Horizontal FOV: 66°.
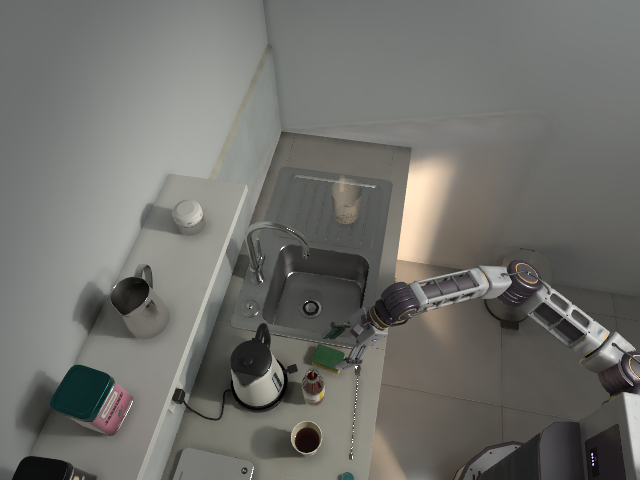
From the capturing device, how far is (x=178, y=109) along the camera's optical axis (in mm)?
1206

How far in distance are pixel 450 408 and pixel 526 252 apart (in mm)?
861

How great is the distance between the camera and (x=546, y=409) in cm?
239.1

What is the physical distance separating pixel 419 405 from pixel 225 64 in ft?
5.949

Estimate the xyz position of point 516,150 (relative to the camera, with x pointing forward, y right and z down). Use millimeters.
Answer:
(2047, 820, -373)

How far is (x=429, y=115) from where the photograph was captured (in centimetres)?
198.8

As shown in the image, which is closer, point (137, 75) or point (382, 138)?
point (137, 75)

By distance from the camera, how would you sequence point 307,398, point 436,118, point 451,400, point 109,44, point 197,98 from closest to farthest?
1. point 109,44
2. point 197,98
3. point 307,398
4. point 436,118
5. point 451,400

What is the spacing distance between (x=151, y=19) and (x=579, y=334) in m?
1.288

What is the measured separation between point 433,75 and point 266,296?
1025 mm

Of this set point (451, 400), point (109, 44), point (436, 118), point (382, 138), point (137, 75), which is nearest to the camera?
point (109, 44)

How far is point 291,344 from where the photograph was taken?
164.4cm

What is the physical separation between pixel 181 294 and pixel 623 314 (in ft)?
8.408

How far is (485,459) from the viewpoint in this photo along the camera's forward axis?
6.665 feet

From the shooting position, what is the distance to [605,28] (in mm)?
1568

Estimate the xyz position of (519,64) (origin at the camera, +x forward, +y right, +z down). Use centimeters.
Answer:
(172.8, 70.3, -61.8)

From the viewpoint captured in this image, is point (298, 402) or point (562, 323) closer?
point (562, 323)

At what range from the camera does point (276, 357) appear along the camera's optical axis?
1.619 metres

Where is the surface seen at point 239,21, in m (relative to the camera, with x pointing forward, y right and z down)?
(1.528, -0.251, -0.680)

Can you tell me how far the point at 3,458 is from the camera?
0.784 meters

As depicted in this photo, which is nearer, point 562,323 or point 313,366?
point 562,323

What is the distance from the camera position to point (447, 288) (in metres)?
1.247

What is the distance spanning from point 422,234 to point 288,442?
148.8cm
